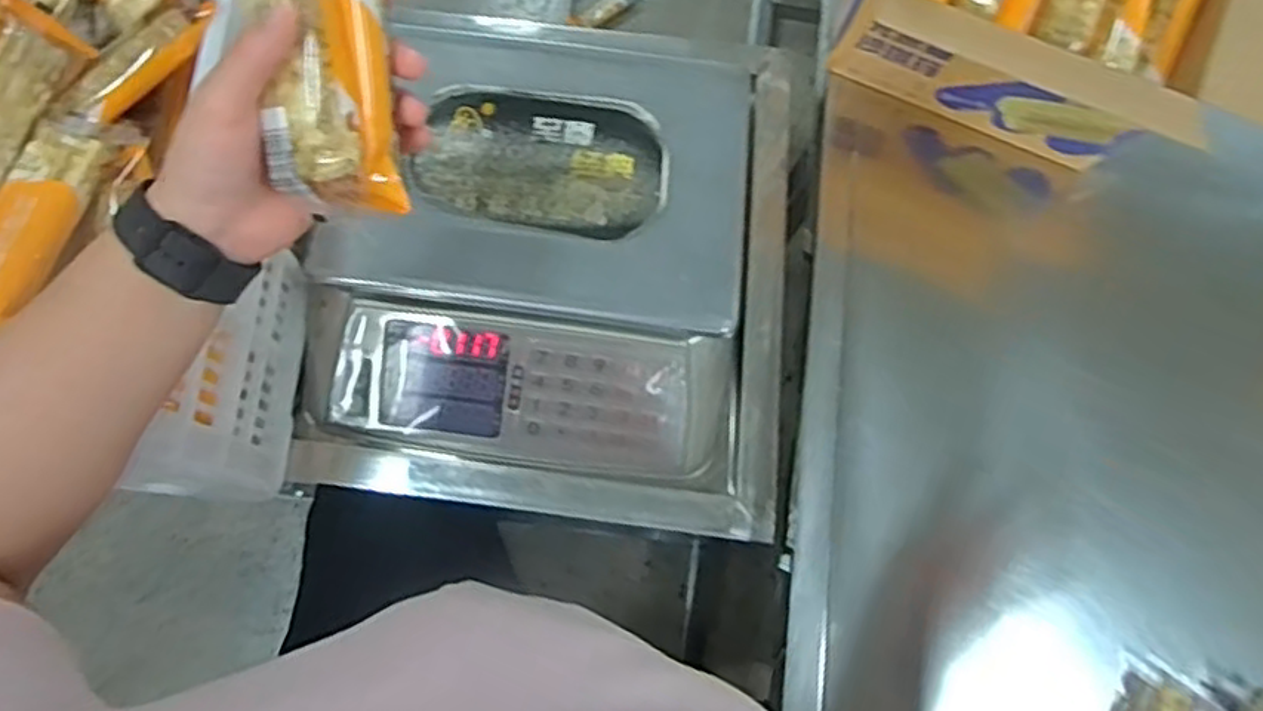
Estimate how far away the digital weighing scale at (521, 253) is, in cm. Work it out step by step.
Edge pixels: (527, 24), (527, 467)
Physical span ≈ 35.4 cm
Span in pixels = 467 - 24 = 443 px
Focal length ≈ 870 px
Distance = focal length · physical span / span in pixels = 870 · 35.4 / 443 = 69.5 cm
